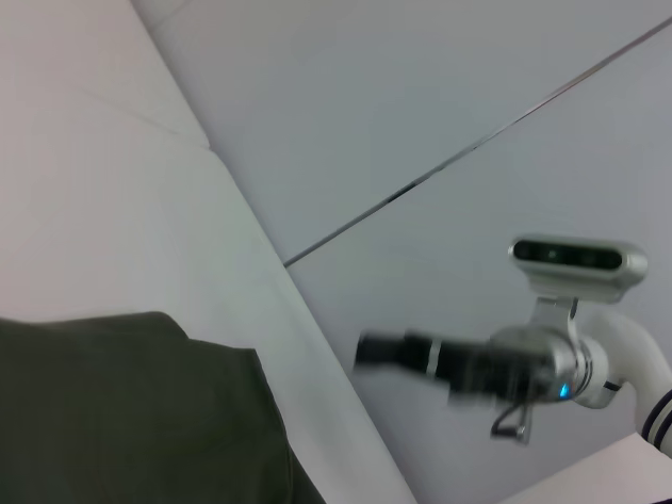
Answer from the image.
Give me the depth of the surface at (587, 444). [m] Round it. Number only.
0.75
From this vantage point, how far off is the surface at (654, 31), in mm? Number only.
724
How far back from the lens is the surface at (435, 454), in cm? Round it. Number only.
79
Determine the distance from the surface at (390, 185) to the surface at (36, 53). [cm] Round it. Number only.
42
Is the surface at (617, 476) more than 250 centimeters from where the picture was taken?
Nope
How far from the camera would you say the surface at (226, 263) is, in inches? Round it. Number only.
26
